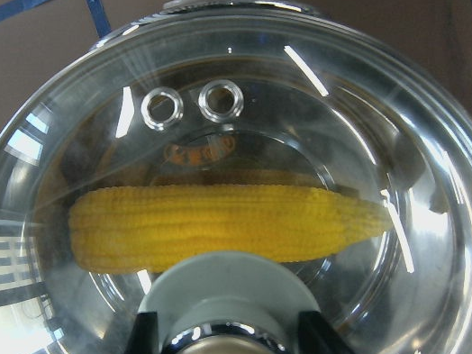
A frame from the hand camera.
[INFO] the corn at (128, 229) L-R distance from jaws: Left 5.1 cm
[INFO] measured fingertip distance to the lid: 10.7 cm
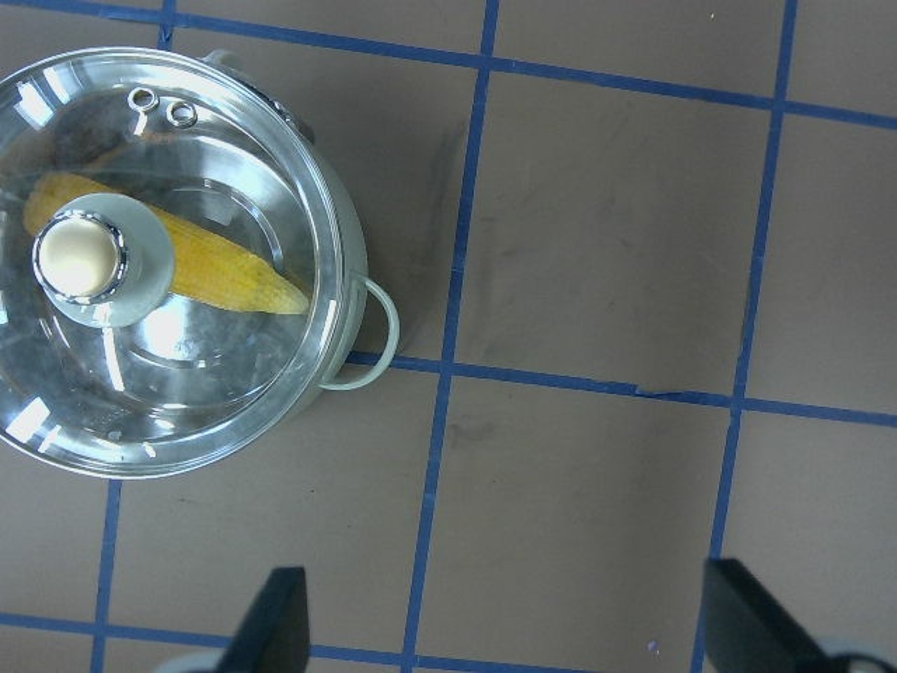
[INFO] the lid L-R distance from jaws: Left 15.8 cm
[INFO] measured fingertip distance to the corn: 31.2 cm
